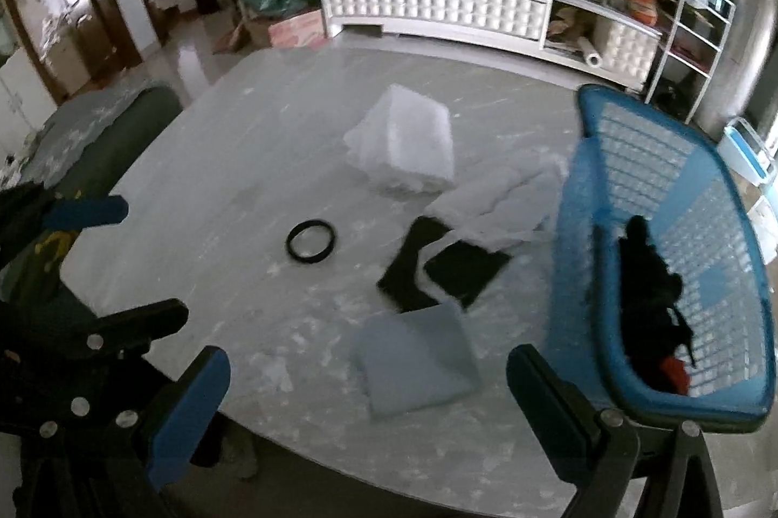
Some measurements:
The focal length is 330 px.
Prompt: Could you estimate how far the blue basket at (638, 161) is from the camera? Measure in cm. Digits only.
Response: 22.6

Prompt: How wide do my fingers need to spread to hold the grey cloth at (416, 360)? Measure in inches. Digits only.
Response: 3.2

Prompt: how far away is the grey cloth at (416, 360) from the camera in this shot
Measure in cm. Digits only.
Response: 23.0

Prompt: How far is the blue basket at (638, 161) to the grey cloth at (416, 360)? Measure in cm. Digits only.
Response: 27.5

